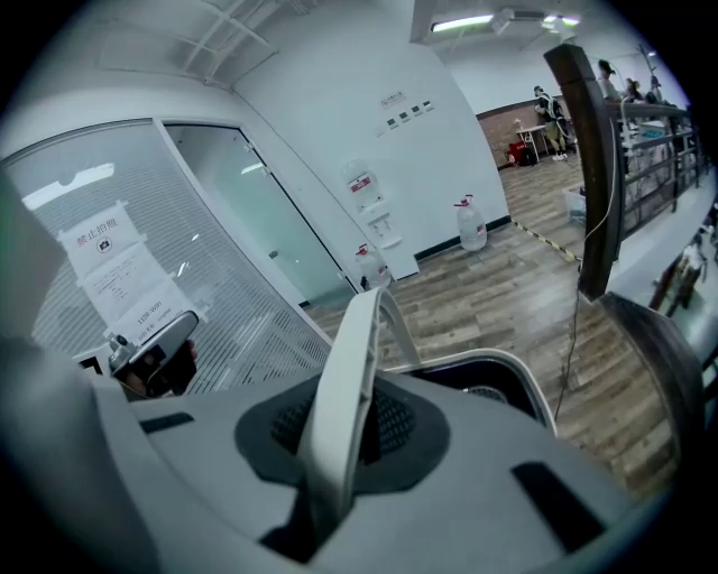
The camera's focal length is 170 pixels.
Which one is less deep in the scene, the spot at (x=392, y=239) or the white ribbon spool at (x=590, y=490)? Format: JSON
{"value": null}
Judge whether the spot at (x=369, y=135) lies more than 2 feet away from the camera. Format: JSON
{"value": true}
